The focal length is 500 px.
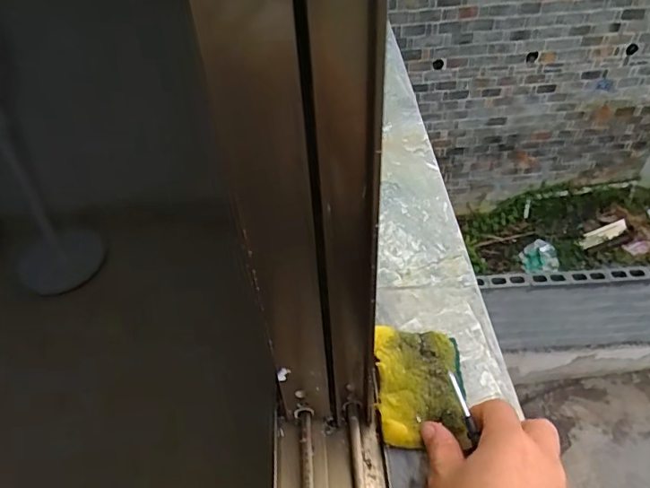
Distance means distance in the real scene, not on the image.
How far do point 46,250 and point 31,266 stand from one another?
0.273ft

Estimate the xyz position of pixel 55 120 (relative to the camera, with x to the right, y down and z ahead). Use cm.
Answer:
(-78.4, -35.8, 145.9)

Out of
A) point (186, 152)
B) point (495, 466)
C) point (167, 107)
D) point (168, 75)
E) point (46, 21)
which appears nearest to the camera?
point (495, 466)

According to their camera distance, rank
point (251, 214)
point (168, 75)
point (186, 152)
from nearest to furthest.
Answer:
point (251, 214) < point (168, 75) < point (186, 152)

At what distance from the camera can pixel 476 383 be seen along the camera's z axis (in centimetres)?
38.7

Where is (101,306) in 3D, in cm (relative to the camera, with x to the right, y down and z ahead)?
(-78.9, 22.0, 177.6)

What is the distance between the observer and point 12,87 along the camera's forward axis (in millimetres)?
1319

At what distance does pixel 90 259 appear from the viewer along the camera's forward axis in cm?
192.4

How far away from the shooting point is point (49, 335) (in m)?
1.767

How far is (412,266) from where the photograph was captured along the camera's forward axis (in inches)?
18.61

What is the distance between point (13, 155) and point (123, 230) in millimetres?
459

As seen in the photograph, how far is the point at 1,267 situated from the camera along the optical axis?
1.857 m

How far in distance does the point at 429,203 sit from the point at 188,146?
1295 millimetres

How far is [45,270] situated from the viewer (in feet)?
6.191

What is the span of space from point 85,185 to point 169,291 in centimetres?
45.7

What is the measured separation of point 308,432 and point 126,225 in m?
1.723

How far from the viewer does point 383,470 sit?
34.7cm

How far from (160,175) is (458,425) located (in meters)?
1.592

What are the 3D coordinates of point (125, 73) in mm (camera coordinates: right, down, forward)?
(-518, -445, 1308)

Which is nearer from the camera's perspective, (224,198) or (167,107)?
(167,107)

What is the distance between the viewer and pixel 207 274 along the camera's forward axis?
1.731 metres

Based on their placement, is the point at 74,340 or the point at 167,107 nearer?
the point at 167,107

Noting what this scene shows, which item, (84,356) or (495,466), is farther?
(84,356)
